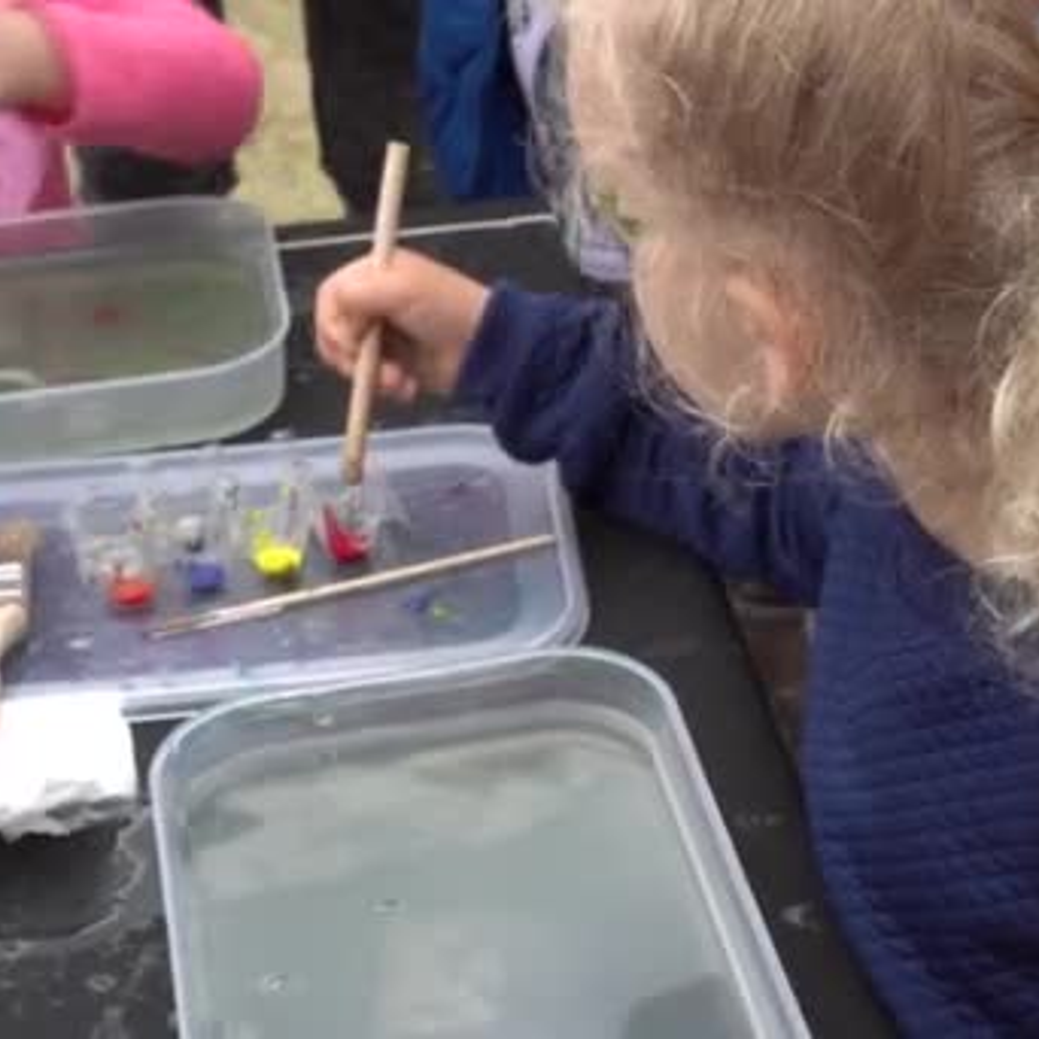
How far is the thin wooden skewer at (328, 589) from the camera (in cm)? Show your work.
Opposite edges: (150, 633), (558, 540)
True span ≈ 18.3 cm
Span in pixels = √((558 − 150)² + (633 − 540)²) = 418 px
Focal length ≈ 2090 px
Depth = focal length × true span / span in pixels = 2090 × 18.3 / 418 = 91.5 cm
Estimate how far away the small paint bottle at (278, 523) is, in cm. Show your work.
Opposite edges: (290, 464), (278, 584)
True span ≈ 5.4 cm
Span in pixels = √((290 − 278)² + (584 − 464)²) = 121 px
Depth = focal length × true span / span in pixels = 2090 × 5.4 / 121 = 93.3 cm
